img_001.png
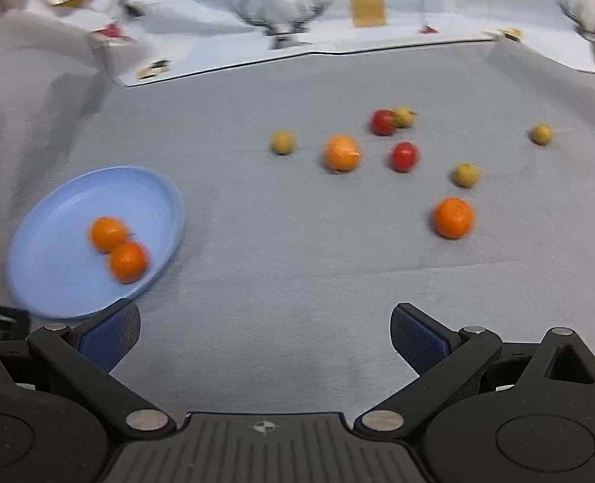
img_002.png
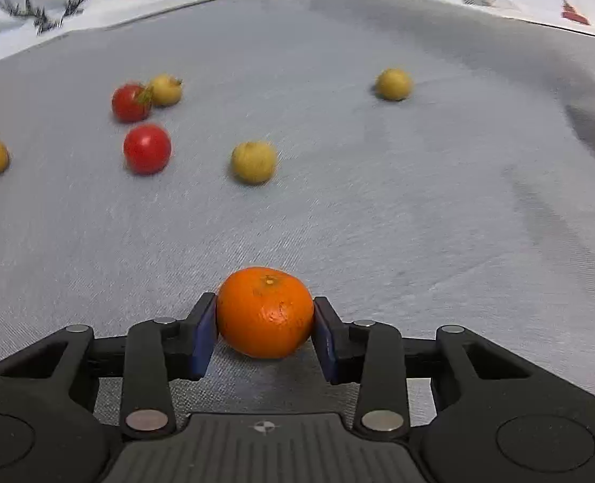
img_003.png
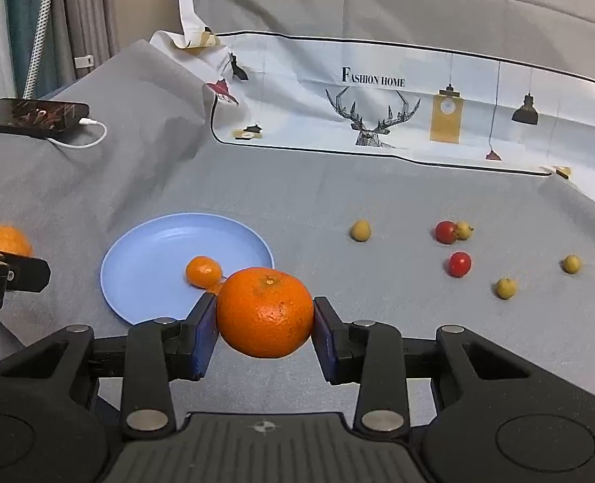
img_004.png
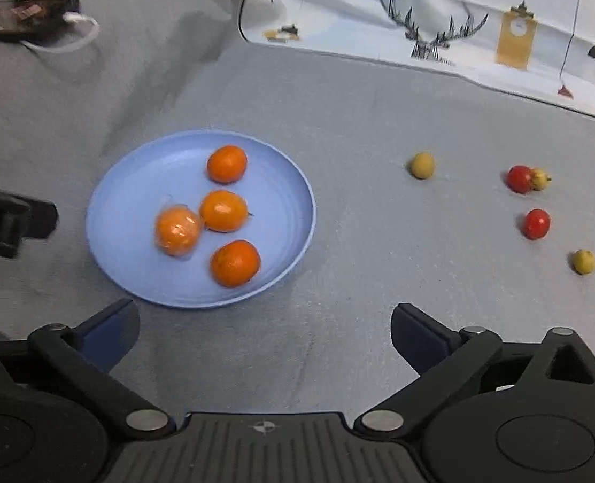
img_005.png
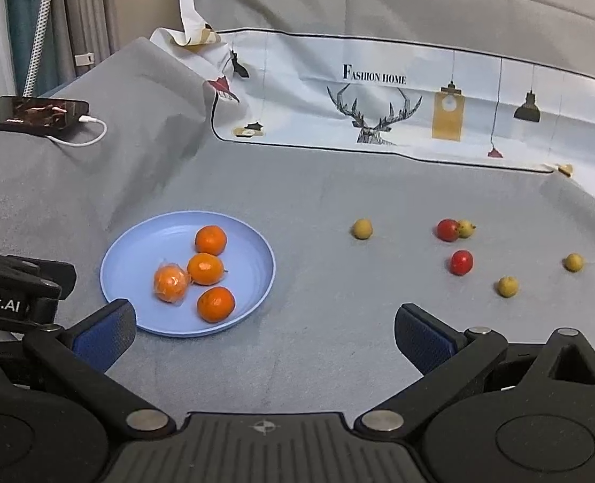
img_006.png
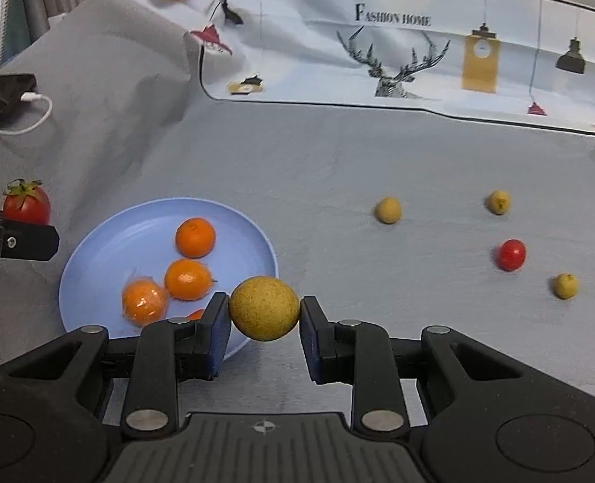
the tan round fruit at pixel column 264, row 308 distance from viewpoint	13.0 cm
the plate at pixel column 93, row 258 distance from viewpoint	35.5 cm
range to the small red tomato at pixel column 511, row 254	36.1 cm
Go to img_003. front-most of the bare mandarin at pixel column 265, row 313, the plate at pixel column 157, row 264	the bare mandarin
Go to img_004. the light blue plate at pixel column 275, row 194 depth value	36.9 cm
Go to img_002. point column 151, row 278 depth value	18.8 cm
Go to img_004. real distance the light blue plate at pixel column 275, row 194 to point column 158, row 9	26.2 cm
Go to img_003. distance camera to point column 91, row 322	37.8 cm
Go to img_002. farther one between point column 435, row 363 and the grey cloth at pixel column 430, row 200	the grey cloth at pixel column 430, row 200
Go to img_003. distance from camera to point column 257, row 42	73.9 cm
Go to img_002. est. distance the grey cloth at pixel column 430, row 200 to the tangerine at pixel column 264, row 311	14.1 cm
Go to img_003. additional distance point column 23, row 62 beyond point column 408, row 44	13.7 cm
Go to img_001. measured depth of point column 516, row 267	32.7 cm
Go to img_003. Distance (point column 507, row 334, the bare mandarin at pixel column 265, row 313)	39.6 cm
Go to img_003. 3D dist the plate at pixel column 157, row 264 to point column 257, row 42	52.0 cm
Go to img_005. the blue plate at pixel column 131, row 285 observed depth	42.8 cm
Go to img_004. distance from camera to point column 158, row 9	38.5 cm
